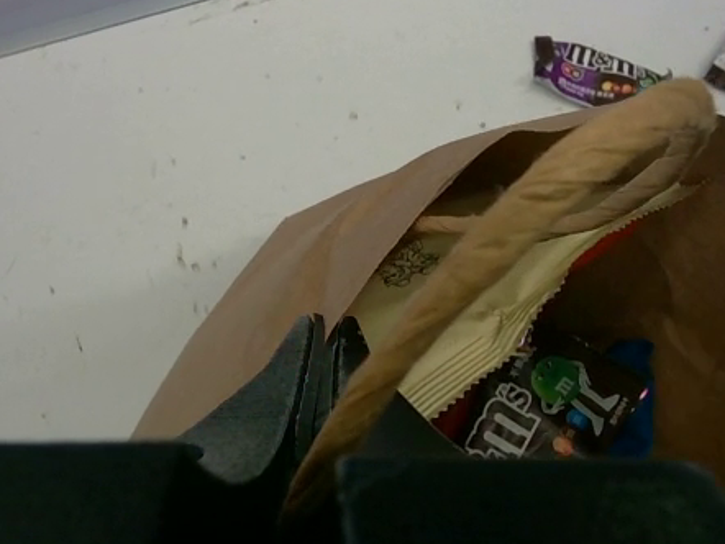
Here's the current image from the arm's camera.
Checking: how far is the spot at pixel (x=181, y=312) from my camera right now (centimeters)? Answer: Around 46.3 cm
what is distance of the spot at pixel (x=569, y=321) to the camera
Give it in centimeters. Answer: Around 29.6 cm
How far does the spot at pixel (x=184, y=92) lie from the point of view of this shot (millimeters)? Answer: Around 528 mm
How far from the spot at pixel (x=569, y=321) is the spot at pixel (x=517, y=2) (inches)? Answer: Around 15.6 in
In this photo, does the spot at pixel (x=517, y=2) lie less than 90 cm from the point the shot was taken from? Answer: Yes
